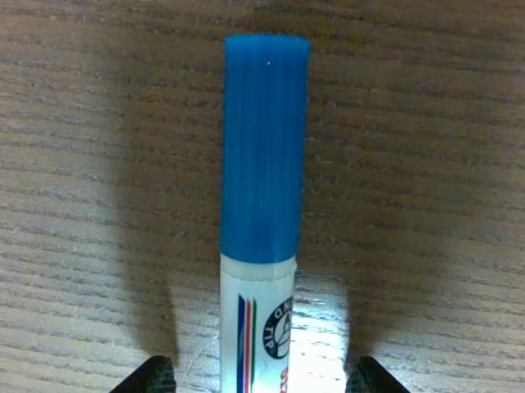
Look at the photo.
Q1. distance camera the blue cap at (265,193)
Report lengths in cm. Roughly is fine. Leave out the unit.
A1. 7

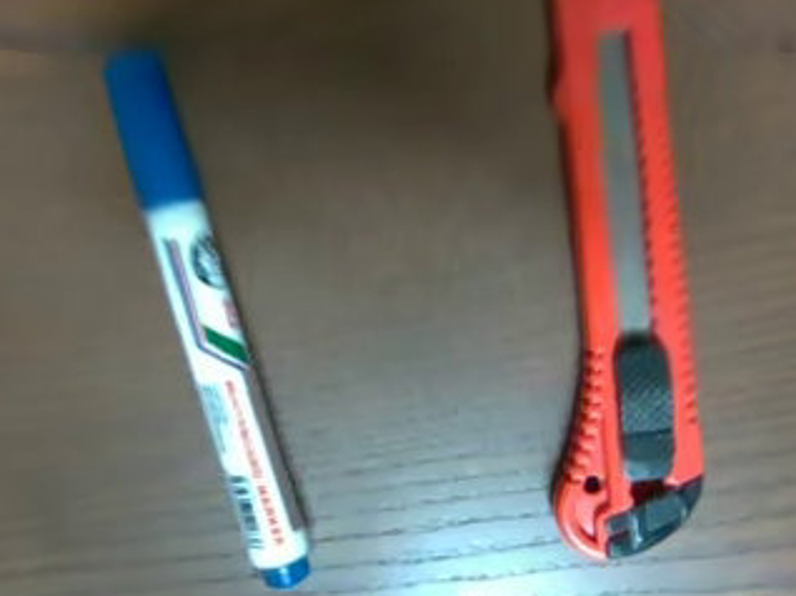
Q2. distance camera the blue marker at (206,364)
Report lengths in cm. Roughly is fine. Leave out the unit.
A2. 20

